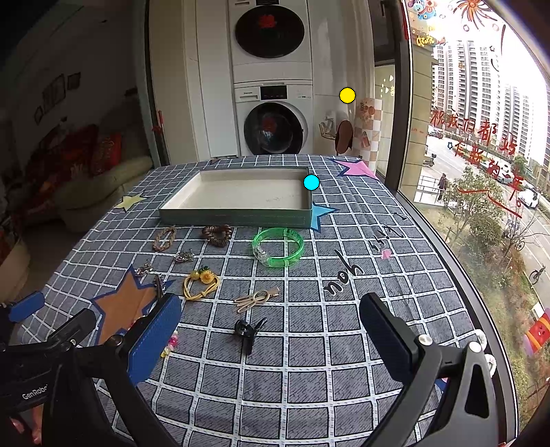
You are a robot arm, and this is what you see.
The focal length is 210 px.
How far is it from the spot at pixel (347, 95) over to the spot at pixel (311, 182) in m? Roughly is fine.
1.32 m
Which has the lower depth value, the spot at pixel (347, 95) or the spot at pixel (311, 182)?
The spot at pixel (311, 182)
